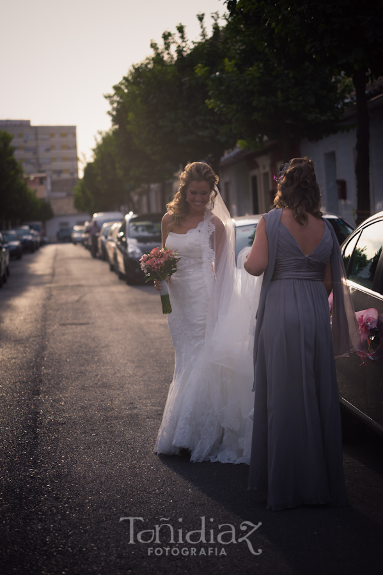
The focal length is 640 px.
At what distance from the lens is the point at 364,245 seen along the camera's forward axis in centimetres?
445

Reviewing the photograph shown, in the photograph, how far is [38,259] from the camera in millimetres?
36594

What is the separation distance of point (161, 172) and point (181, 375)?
2594cm

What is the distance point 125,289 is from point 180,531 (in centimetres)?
1330

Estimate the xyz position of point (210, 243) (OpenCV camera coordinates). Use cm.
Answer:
(14, -33, 472)

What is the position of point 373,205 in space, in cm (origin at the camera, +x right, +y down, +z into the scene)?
(451, -203, 1580)

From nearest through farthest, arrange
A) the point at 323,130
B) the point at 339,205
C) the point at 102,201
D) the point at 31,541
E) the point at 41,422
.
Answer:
the point at 31,541
the point at 41,422
the point at 323,130
the point at 339,205
the point at 102,201

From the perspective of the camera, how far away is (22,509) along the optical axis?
3639mm

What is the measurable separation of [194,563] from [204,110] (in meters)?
18.4

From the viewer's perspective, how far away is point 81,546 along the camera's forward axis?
10.3 ft

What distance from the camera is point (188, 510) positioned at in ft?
11.6

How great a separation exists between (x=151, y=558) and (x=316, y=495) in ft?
3.29

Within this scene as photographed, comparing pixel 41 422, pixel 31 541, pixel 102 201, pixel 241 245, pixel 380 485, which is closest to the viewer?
pixel 31 541

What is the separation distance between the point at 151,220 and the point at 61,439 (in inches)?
559

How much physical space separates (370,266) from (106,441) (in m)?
2.33

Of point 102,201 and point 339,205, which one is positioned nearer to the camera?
point 339,205

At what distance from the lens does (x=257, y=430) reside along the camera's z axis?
11.8 ft

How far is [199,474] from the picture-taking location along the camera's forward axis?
13.5 ft

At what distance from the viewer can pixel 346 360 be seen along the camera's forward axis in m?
4.18

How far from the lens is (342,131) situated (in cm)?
1395

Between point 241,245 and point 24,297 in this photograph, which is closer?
point 241,245

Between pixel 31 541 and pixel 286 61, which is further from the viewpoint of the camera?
pixel 286 61

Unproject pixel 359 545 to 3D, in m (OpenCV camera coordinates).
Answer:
(0.81, 1.24, 3.07)
